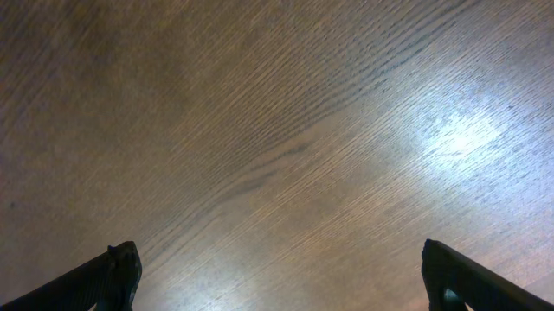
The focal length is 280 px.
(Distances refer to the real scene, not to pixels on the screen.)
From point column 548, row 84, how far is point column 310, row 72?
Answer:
18.0 centimeters
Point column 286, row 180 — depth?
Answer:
24.2 centimeters
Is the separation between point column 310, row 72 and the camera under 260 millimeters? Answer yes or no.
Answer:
yes
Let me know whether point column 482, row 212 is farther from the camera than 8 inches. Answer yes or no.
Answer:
yes
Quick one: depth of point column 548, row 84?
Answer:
21.0 centimeters
